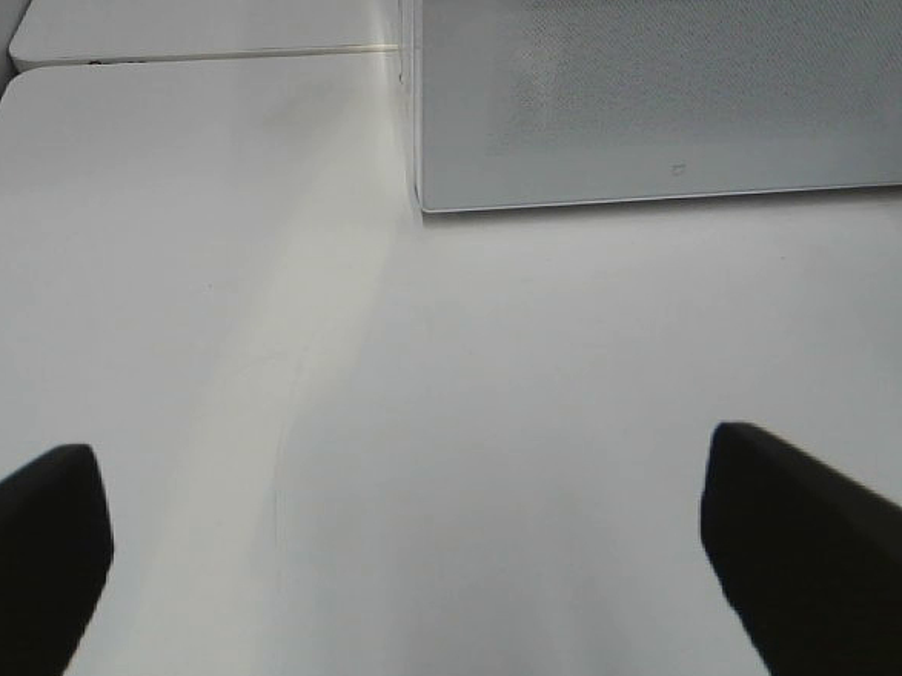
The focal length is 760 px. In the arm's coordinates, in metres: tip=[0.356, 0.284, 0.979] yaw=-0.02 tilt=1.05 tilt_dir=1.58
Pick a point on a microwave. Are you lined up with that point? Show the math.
Microwave: at (544, 102)
Going straight down, the gripper lands: below the picture
Error right in the picture: about 0.082 m
Error up in the picture: about 0.359 m
Picture right, in the arm's axes = (cos(yaw), sin(yaw)) = (cos(-0.02), sin(-0.02)) = (1.000, -0.020)
Picture up, in the arm's axes = (-sin(yaw), cos(yaw)) = (0.020, 1.000)
Move = error right * picture right + error up * picture up = 0.082 * (1.000, -0.020) + 0.359 * (0.020, 1.000) = (0.089, 0.357) m
New position = tip + move = (0.356, 0.284) + (0.089, 0.357) = (0.445, 0.641) m
Distance to move = sqrt(0.089^2 + 0.357^2) = 0.368 m
Lined up (within 0.02 m)? 0.368 >= 0.02, so no
